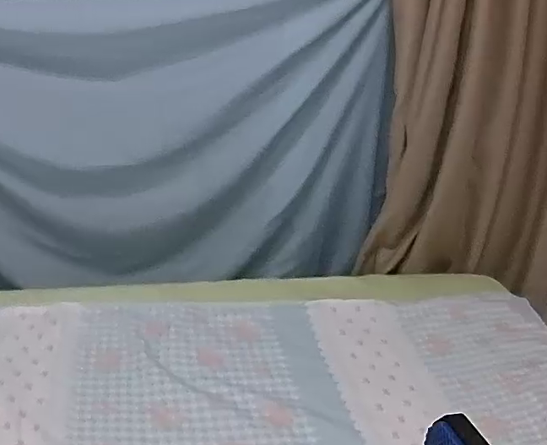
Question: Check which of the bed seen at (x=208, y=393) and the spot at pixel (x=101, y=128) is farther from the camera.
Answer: The spot at pixel (x=101, y=128)

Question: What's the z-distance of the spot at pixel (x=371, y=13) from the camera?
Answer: 106.0 centimetres

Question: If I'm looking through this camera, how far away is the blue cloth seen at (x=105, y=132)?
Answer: 104.0 centimetres

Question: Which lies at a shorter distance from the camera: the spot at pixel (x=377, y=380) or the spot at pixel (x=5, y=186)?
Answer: The spot at pixel (x=377, y=380)

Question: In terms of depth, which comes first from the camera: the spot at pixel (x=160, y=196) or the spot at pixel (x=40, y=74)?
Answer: The spot at pixel (x=40, y=74)

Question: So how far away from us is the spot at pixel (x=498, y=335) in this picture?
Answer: 98.9 centimetres

